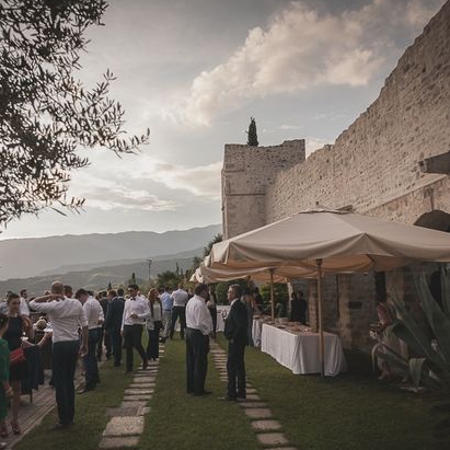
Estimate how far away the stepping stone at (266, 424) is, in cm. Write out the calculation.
Edges: (251, 425), (281, 425)
Physical span ≈ 35.5 cm
Span in the image = 281 - 251 = 30 px
Focal length ≈ 440 px
Depth = focal length × physical span / span in the image = 440 × 35.5 / 30 = 520.7 cm
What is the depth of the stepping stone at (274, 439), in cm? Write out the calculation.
Edges: (258, 440), (287, 439)
Physical span ≈ 30.9 cm
Span in the image = √((287 - 258)² + (440 - 439)²) = 29 px
Depth = focal length × physical span / span in the image = 440 × 30.9 / 29 = 468.8 cm
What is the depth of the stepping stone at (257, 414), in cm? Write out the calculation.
Edges: (245, 413), (272, 413)
Physical span ≈ 35.7 cm
Span in the image = 272 - 245 = 27 px
Depth = focal length × physical span / span in the image = 440 × 35.7 / 27 = 581.8 cm
